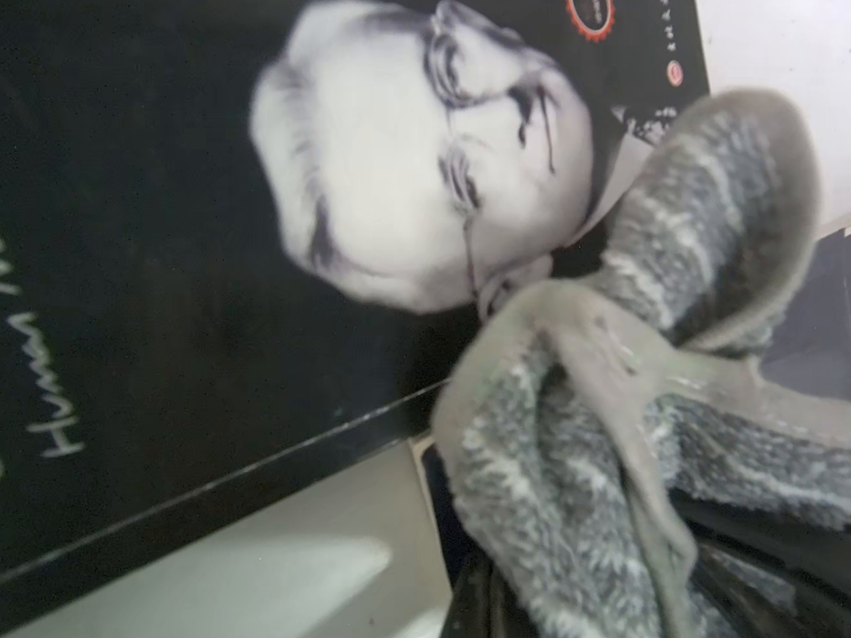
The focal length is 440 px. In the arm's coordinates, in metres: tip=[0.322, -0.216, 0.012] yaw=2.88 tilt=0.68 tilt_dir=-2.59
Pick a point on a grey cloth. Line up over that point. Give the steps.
Grey cloth: pixel (557, 503)
Where the gripper would land: (492, 573)
Offset right in the image: about 0.003 m
Offset up in the image: about 0.020 m
Image right, in the arm's axes = (cos(yaw), sin(yaw)) = (cos(2.88), sin(2.88)) = (-0.966, 0.259)
Image up, in the arm's axes = (-sin(yaw), cos(yaw)) = (-0.259, -0.966)
Move = offset right * image right + offset up * image up = 0.003 * (-0.966, 0.259) + 0.020 * (-0.259, -0.966) = (-0.008, -0.019) m
Goal = tip + move = (0.322, -0.216) + (-0.008, -0.019) = (0.314, -0.235) m
Distance to move = sqrt((-0.008)^2 + (-0.019)^2) = 0.021 m
Lined up already (within 0.02 m)? 0.021 >= 0.02, so no
